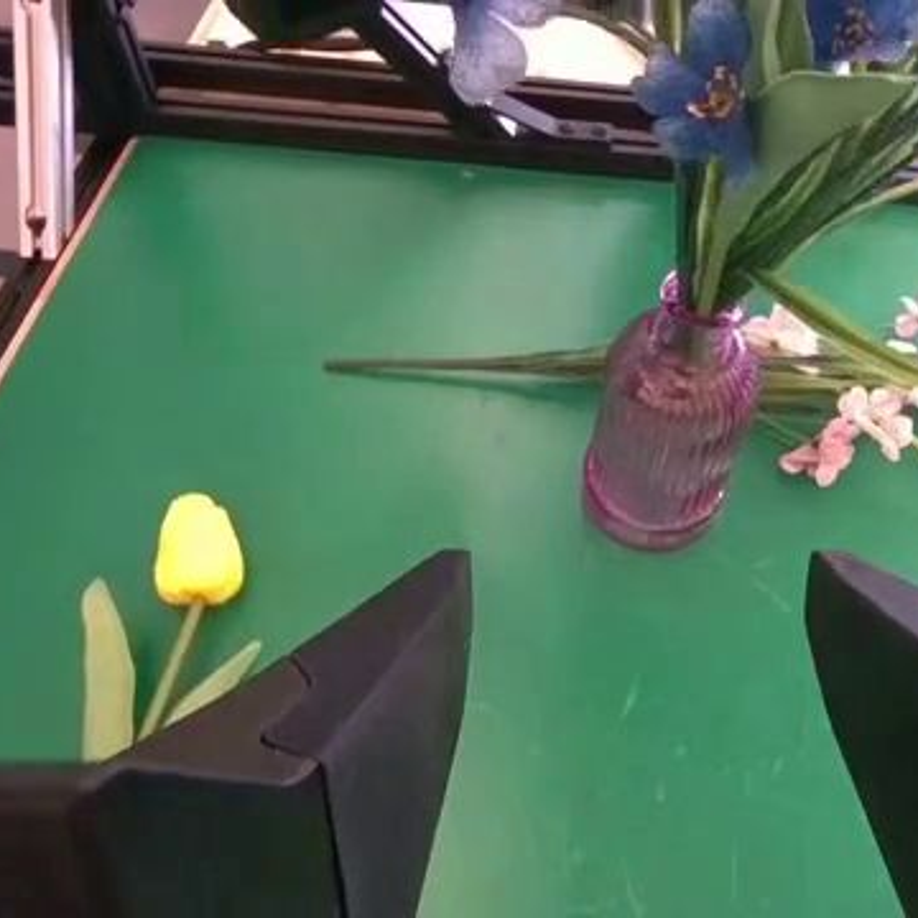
Which side of the image centre is crowded by the pink vase, right or left?
=> Right
Should the camera pan right to bring the pink vase to the centre of the shot?
=> Yes
